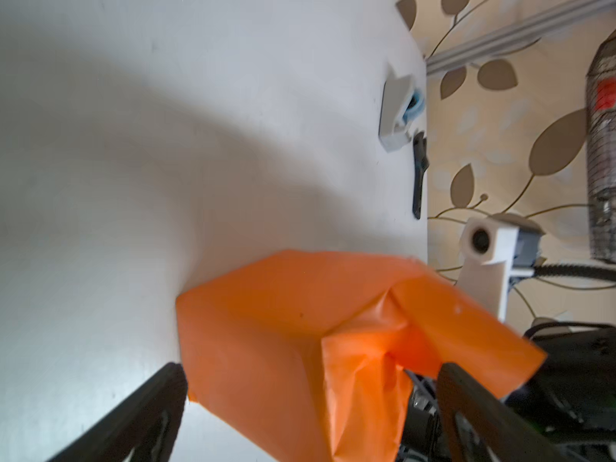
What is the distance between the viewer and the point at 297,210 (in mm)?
280

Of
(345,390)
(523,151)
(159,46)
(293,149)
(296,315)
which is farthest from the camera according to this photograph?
(523,151)

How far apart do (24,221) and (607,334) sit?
407 mm

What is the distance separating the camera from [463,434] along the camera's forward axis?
80 millimetres

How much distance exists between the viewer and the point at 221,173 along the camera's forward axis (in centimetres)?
21.0

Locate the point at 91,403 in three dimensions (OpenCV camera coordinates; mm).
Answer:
(-122, 91, 147)

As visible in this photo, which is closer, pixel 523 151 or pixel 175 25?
pixel 175 25

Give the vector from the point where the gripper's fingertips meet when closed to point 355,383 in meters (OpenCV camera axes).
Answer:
(0.020, 0.016, 0.024)

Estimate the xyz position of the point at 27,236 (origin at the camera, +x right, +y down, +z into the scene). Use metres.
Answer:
(-0.138, 0.002, 0.130)

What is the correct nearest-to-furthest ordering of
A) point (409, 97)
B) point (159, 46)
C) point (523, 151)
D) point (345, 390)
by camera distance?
point (345, 390), point (159, 46), point (409, 97), point (523, 151)

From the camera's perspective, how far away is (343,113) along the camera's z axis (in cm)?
35.9

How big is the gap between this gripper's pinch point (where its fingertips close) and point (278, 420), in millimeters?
51

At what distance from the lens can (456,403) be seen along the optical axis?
82mm

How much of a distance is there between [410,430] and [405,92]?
0.550 meters

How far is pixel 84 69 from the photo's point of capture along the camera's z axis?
14.7 centimetres

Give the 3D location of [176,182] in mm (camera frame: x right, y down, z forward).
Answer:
(-93, -32, 184)

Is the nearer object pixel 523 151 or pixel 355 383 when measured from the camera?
pixel 355 383

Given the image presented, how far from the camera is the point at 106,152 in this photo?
0.154 metres

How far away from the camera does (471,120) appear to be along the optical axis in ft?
2.226

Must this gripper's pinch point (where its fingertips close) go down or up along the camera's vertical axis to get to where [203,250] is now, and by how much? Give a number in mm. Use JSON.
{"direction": "up", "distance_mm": 37}

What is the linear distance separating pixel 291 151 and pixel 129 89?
0.148 metres

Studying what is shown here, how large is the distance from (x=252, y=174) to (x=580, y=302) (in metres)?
0.739

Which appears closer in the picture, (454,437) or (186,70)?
(454,437)

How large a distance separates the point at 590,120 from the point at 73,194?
2.551 feet

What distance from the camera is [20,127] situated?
128 mm

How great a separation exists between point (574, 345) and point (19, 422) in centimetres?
38.5

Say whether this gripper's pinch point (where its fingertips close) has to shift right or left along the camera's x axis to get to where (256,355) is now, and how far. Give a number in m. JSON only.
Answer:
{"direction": "left", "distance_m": 0.028}
